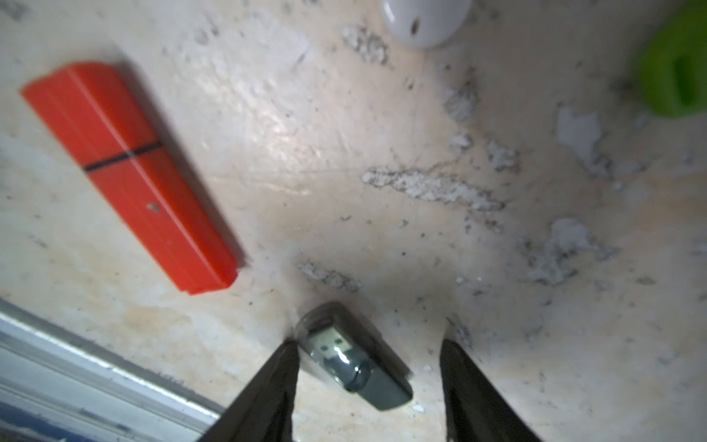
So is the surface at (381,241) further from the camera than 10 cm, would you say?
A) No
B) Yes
A
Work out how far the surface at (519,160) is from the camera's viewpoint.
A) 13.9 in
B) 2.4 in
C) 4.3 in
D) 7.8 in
B
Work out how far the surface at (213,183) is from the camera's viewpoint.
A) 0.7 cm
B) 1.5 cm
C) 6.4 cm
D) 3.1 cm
C
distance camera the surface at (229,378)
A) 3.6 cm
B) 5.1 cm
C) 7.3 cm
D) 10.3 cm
D
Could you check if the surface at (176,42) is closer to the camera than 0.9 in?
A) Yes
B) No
B
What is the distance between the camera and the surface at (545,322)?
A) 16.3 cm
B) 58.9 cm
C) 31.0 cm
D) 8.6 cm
D
